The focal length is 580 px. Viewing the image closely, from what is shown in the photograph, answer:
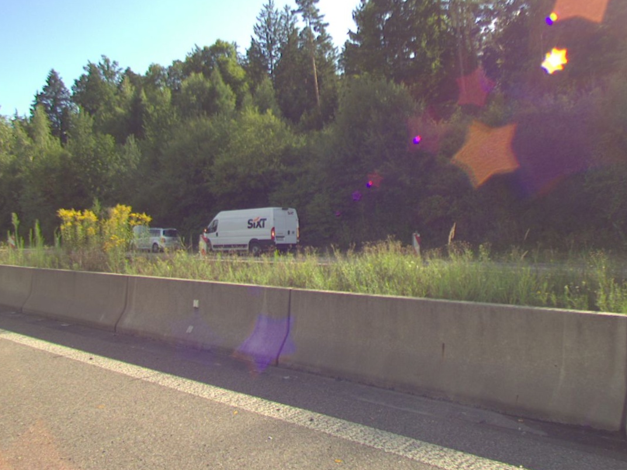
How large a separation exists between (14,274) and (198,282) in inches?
237

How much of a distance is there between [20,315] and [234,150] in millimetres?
28959

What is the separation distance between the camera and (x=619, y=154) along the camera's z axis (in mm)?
25229

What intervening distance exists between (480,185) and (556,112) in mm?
4935

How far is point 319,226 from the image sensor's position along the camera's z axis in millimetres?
34592

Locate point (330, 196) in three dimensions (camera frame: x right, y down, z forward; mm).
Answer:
(1035, -2299, 35498)

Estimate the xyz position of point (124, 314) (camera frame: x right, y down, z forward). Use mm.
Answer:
(-2850, 1172, 8786)

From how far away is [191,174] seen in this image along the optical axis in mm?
41467

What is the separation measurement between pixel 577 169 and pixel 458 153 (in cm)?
589

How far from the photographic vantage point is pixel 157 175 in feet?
168

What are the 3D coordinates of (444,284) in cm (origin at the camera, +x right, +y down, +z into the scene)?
(136, 49, 608)

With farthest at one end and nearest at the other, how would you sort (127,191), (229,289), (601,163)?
(127,191) > (601,163) > (229,289)

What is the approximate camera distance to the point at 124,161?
2137 inches

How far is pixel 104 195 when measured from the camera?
178 feet

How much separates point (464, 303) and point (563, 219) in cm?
2307

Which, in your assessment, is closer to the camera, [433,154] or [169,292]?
[169,292]

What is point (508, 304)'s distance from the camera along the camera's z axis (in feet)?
16.3

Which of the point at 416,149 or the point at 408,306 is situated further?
the point at 416,149

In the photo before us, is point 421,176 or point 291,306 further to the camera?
point 421,176

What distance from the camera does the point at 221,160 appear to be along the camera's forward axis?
37.3m

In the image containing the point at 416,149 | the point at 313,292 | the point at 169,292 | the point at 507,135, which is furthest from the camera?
the point at 416,149

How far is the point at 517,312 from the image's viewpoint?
15.9ft

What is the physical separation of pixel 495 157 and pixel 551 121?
312 cm
